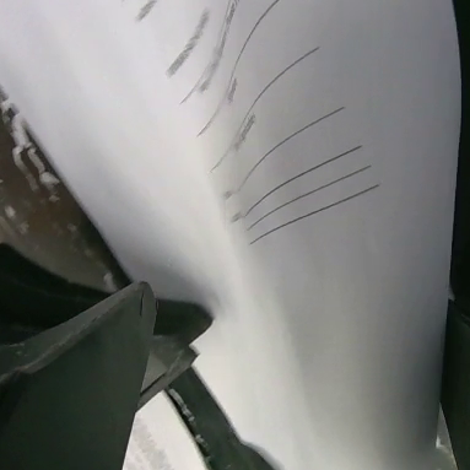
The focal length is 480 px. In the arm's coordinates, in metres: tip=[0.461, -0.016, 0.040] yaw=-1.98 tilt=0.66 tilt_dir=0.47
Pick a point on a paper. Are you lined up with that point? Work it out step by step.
Paper: at (242, 103)
Where the gripper would land if lowered straight down: (311, 277)
Gap right in the image ≈ -0.030 m
Gap up in the image ≈ 0.054 m
Image right, in the arm's axes = (cos(yaw), sin(yaw)) = (cos(-1.98), sin(-1.98)) = (-0.398, -0.917)
Image up, in the arm's axes = (-sin(yaw), cos(yaw)) = (0.917, -0.398)
Move = gap right × image right + gap up × image up = -0.030 × (-0.398, -0.917) + 0.054 × (0.917, -0.398) = (0.061, 0.006) m
New position = tip + move = (0.461, -0.016) + (0.061, 0.006) = (0.522, -0.010) m
Length of the move = √(0.061² + 0.006²) = 0.061 m
Lined up (within 0.02 m)? 0.061 ≥ 0.02, so no
